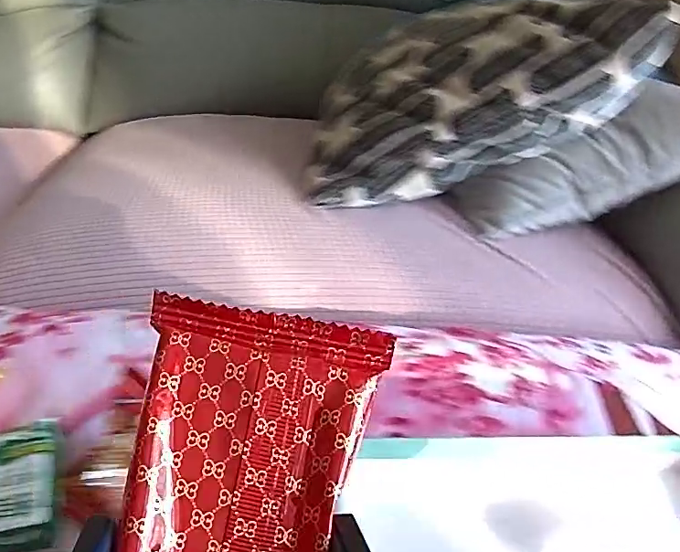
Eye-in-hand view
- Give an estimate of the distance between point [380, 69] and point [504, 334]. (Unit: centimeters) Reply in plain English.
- Looks like 33.1 cm.
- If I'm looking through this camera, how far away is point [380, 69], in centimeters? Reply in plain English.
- 60.1 cm.
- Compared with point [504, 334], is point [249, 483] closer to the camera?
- Yes.
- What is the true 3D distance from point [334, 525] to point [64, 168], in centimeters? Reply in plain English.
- About 68.3 cm.
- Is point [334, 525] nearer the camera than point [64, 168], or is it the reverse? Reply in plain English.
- Point [334, 525] is the nearer one.
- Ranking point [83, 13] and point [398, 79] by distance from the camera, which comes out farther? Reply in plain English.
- Point [83, 13] is farther.
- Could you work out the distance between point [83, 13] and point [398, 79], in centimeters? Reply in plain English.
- I get 64.2 cm.
